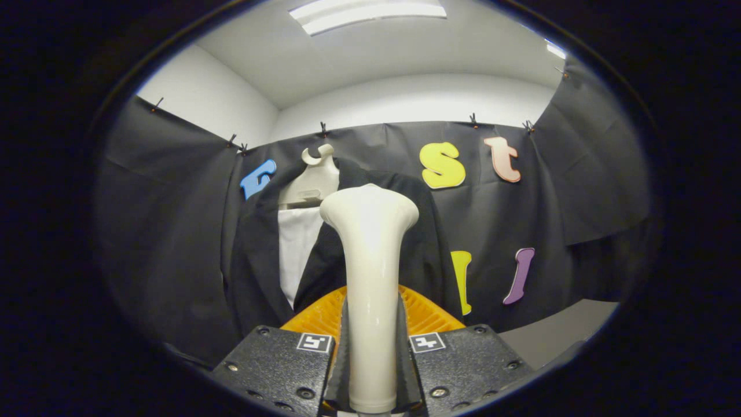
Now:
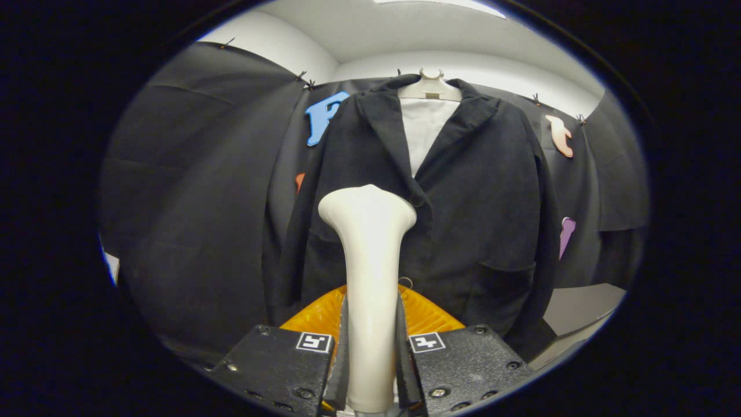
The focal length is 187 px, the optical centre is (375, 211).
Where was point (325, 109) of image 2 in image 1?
[256, 182]
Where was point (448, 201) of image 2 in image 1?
hidden
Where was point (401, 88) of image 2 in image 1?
[286, 187]
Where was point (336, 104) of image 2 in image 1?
[265, 176]
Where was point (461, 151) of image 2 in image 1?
[327, 283]
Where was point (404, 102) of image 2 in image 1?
[279, 216]
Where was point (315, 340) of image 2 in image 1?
on the gripper
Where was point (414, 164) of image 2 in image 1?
[290, 296]
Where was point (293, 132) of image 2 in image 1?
[232, 208]
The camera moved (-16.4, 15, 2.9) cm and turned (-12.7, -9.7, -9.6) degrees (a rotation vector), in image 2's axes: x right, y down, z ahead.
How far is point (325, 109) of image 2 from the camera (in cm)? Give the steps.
Match in image 1: (256, 182)
Lens distortion: too large to triangulate
Depth by eye ≈ 80.6 cm
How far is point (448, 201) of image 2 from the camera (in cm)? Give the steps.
Match in image 1: hidden, so can't triangulate
Depth by eye ≈ 22.8 cm
